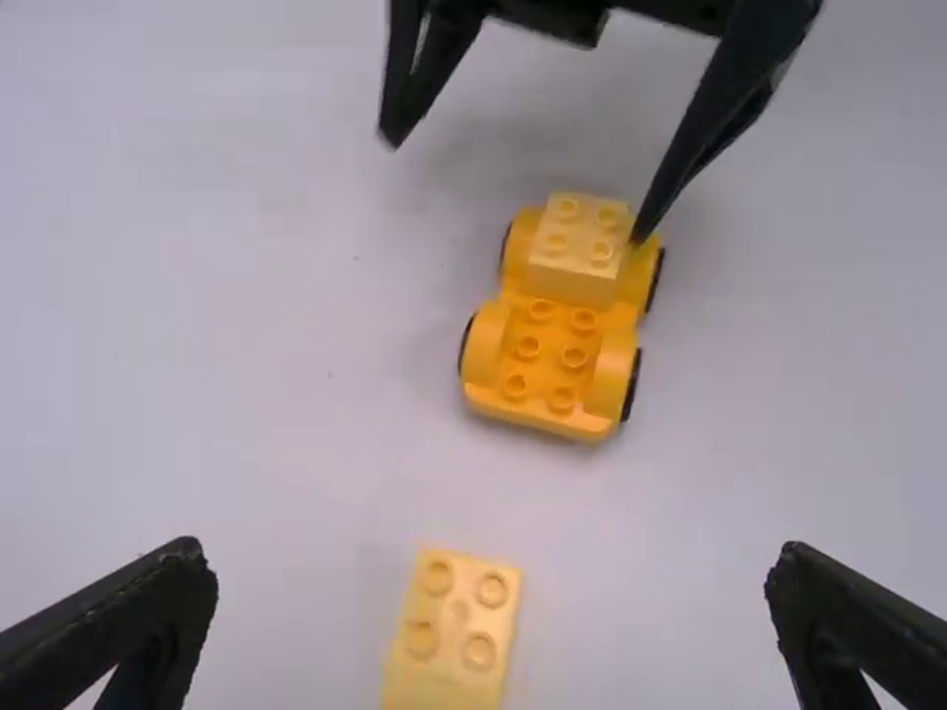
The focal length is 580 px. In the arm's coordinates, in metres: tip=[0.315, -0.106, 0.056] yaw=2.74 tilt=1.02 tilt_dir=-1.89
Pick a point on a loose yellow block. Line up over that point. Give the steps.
Loose yellow block: pixel (452, 629)
Spot straight below the gripper: (528, 639)
Gap right in the picture ~ -0.018 m
Gap up in the picture ~ 0.000 m
Picture right, in the arm's axes = (cos(yaw), sin(yaw)) = (cos(2.74), sin(2.74)) = (-0.920, 0.391)
Picture up, in the arm's axes = (-sin(yaw), cos(yaw)) = (-0.391, -0.920)
Move = gap right * picture right + gap up * picture up = -0.018 * (-0.920, 0.391) + 0.000 * (-0.391, -0.920) = (0.017, -0.007) m
Goal = tip + move = (0.315, -0.106) + (0.017, -0.007) = (0.332, -0.113) m
Length of the move = sqrt(0.017**2 + (-0.007)**2) = 0.018 m
Lined up to begin with (within 0.02 m)? 0.018 < 0.02, so yes
